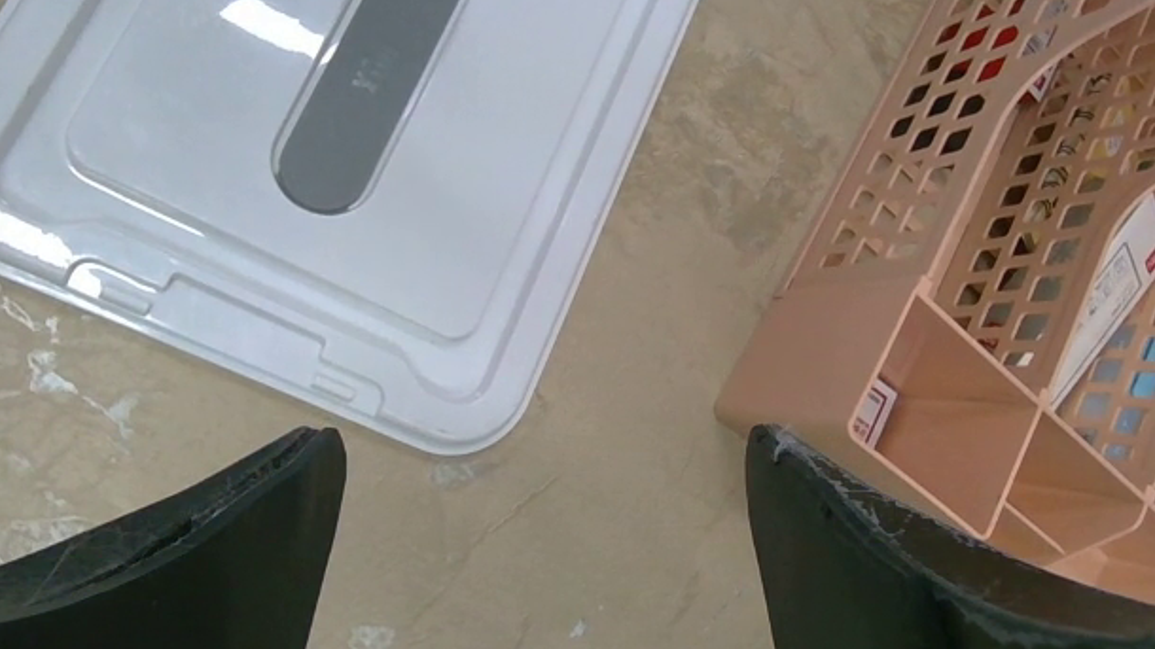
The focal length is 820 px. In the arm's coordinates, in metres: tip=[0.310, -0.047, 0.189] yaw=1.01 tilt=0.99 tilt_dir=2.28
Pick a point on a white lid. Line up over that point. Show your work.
White lid: at (322, 220)
Where the gripper would land: (374, 415)
Offset right in the image: about -0.021 m
Offset up in the image: about 0.069 m
Image right, in the arm's axes = (cos(yaw), sin(yaw)) = (cos(1.01), sin(1.01)) = (0.532, 0.847)
Image up, in the arm's axes = (-sin(yaw), cos(yaw)) = (-0.847, 0.532)
Move = offset right * image right + offset up * image up = -0.021 * (0.532, 0.847) + 0.069 * (-0.847, 0.532) = (-0.070, 0.019) m
Target = tip + move = (0.310, -0.047) + (-0.070, 0.019) = (0.240, -0.028) m
Length of the move = sqrt((-0.070)^2 + 0.019^2) = 0.073 m
Lined up already (within 0.02 m)? 0.073 >= 0.02, so no
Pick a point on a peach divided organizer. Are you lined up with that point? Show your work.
Peach divided organizer: at (1137, 65)
Where the gripper would land: (374, 415)
Offset right in the image: about 0.355 m
Offset up in the image: about 0.172 m
Image right, in the arm's axes = (cos(yaw), sin(yaw)) = (cos(1.01), sin(1.01)) = (0.532, 0.847)
Image up, in the arm's axes = (-sin(yaw), cos(yaw)) = (-0.847, 0.532)
Move = offset right * image right + offset up * image up = 0.355 * (0.532, 0.847) + 0.172 * (-0.847, 0.532) = (0.043, 0.392) m
Target = tip + move = (0.310, -0.047) + (0.043, 0.392) = (0.353, 0.345) m
Length of the move = sqrt(0.043^2 + 0.392^2) = 0.394 m
Lined up (within 0.02 m)? 0.394 >= 0.02, so no
